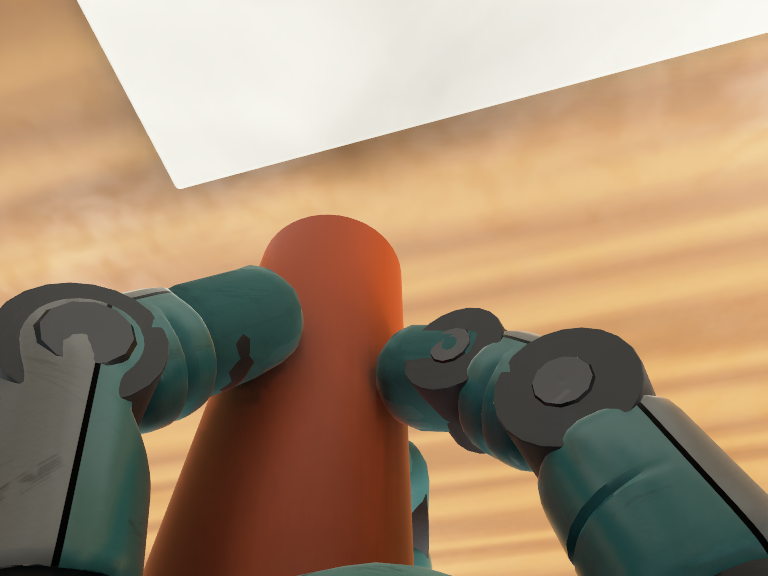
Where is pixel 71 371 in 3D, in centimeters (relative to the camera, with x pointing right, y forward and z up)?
(-4.1, 6.8, -1.1)

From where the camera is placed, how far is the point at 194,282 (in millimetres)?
99

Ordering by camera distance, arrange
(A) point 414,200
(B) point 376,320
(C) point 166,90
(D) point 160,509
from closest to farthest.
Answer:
1. (B) point 376,320
2. (C) point 166,90
3. (A) point 414,200
4. (D) point 160,509

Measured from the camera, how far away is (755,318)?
10.93 inches

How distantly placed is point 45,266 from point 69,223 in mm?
31

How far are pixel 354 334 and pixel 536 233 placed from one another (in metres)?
0.155

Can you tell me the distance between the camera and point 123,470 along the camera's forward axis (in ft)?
0.212

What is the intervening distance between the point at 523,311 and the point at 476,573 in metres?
0.266

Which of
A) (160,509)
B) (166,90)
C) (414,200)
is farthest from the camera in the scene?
(160,509)

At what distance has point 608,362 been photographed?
78 mm

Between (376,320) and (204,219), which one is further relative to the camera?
(204,219)

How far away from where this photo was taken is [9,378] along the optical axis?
0.213ft

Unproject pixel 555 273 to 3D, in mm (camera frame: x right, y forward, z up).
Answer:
(86, 262, 7)

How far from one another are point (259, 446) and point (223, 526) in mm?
15

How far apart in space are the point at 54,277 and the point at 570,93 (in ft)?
0.848

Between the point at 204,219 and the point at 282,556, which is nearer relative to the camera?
the point at 282,556

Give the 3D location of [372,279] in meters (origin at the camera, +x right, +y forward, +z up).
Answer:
(-0.003, 0.145, 0.002)

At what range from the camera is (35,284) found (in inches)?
10.53

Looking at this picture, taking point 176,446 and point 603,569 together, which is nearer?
point 603,569

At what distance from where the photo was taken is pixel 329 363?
11.1 cm

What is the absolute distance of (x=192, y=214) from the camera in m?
0.245

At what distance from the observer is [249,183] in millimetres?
236

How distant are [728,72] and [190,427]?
13.10 inches
